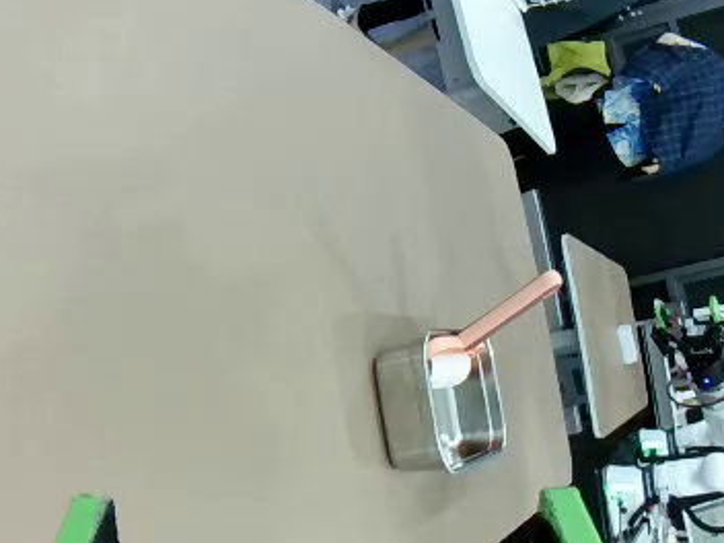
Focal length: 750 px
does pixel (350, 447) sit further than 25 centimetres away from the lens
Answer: Yes
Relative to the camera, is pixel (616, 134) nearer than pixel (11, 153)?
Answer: No
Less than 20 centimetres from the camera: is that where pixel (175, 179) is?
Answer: No
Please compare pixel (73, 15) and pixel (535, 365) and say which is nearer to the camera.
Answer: pixel (73, 15)
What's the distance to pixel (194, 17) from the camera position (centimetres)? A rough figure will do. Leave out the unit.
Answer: 53
